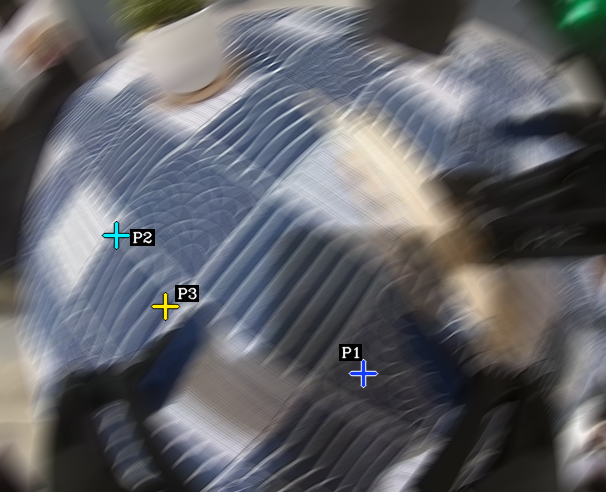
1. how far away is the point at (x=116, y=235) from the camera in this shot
12.7 cm
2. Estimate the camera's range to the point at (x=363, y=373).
11.2 cm
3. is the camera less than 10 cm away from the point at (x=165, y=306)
Nope
